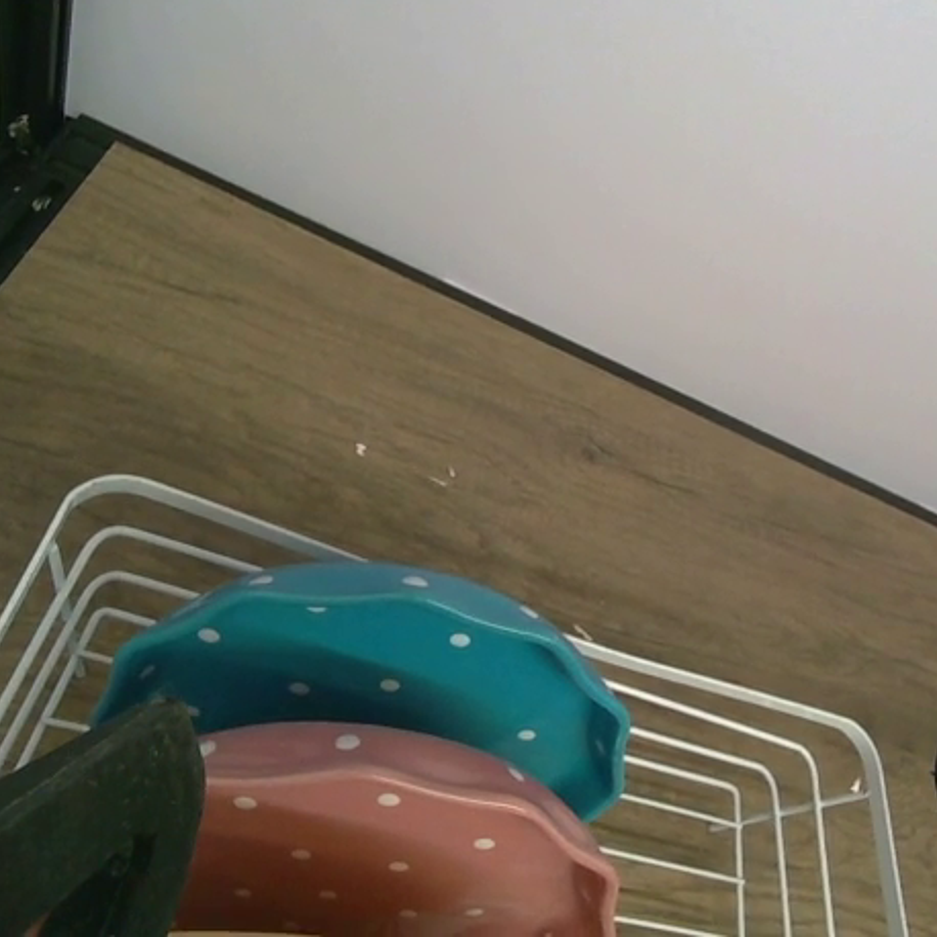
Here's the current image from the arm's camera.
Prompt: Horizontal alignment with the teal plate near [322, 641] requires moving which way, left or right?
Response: Left

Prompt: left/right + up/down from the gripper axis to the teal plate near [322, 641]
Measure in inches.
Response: Left by 3.3 inches, down by 4.1 inches

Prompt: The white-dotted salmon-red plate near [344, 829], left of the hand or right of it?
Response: Left

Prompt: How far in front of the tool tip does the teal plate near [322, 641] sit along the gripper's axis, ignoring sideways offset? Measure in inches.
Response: About 6.0 inches

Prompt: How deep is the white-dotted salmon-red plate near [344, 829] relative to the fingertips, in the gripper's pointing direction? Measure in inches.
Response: About 4.3 inches

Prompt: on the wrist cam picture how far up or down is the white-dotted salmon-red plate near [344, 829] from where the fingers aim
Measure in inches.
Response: Down by 5.7 inches

